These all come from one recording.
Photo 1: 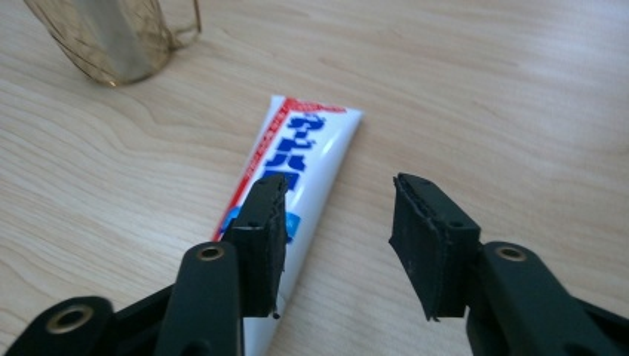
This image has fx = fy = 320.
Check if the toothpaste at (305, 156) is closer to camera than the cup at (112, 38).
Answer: Yes
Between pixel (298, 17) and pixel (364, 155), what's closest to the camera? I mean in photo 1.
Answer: pixel (364, 155)
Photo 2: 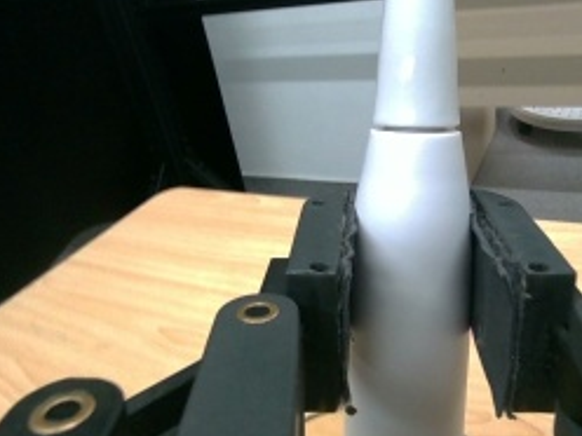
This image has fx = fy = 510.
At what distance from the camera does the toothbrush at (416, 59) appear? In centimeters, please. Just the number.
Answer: 9.0
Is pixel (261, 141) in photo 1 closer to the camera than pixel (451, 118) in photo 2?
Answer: No
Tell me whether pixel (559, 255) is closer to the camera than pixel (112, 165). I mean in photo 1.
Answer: Yes
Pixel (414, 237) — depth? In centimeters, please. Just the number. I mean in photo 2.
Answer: 9.0
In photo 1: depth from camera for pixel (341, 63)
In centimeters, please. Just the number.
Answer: 24.9
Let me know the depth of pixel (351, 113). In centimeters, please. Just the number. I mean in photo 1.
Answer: 19.8
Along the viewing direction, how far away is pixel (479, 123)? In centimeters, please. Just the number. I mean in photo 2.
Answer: 166.6
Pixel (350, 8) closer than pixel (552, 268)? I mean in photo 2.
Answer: No
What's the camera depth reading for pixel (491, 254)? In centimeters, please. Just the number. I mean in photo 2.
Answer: 8.3
